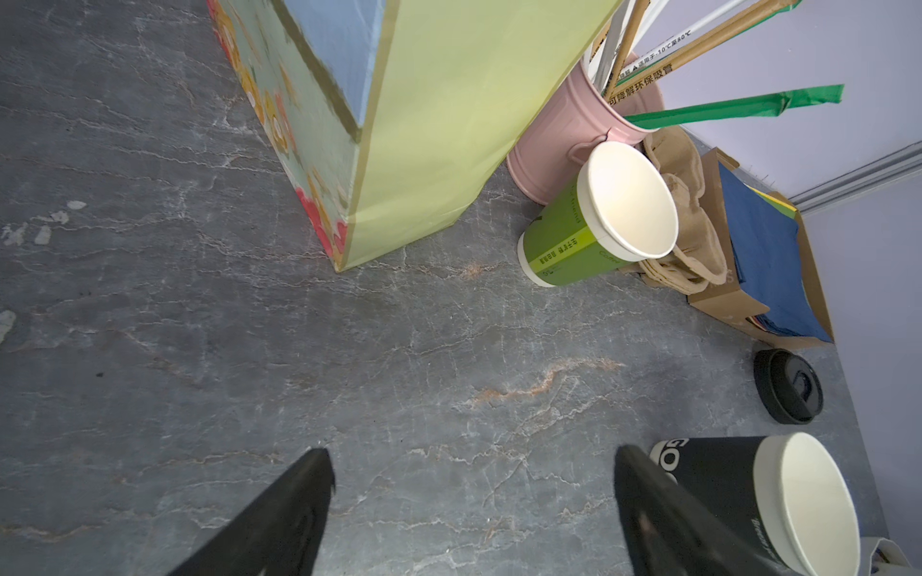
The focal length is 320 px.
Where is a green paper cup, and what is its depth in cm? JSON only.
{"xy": [610, 222], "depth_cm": 21.7}
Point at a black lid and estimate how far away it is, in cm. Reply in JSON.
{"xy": [789, 387], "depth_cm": 39.8}
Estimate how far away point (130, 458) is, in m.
0.169
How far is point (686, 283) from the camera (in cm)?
32.9
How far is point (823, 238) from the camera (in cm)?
65.5
